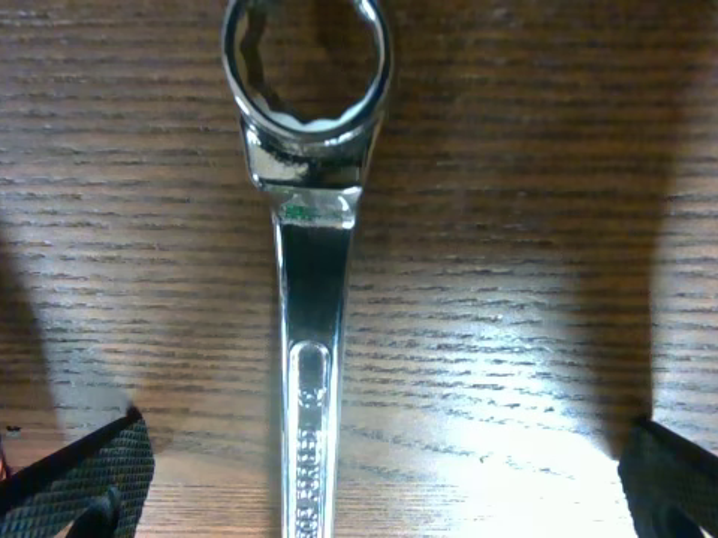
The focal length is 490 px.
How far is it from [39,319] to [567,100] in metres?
0.09

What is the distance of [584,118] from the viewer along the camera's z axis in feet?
0.21

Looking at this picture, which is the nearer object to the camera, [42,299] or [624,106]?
[624,106]

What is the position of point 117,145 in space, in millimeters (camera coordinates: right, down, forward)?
(-34, -18, 71)

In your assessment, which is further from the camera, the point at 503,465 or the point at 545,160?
the point at 503,465

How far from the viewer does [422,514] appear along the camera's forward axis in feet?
0.36

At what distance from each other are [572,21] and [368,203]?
0.04 metres

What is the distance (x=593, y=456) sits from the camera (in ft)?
0.32

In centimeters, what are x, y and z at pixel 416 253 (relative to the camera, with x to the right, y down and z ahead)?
(0.9, -0.2, 7.7)

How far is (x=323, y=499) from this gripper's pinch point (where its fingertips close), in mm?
22

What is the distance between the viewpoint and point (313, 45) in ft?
0.20

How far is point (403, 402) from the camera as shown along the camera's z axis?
93 mm

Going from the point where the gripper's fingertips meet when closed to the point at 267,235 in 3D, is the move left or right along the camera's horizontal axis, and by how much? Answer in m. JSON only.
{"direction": "left", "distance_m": 0.019}

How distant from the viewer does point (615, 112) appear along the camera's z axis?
64mm

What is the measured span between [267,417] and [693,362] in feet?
0.26

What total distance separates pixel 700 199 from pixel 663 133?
0.51 inches

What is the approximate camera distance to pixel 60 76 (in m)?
0.07

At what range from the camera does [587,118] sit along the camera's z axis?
2.56 inches

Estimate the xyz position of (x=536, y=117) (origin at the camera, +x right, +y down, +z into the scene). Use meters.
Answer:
(0.024, -0.021, 0.065)

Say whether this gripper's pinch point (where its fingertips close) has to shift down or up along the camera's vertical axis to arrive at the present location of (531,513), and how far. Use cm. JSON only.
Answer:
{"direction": "down", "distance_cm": 2.1}

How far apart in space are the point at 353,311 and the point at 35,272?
0.05m

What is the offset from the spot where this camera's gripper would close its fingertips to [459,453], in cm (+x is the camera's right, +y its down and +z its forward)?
(1.6, 0.4, 0.4)

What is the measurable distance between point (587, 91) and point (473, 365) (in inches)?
1.92

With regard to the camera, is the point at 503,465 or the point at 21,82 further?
the point at 503,465

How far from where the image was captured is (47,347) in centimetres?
9.0
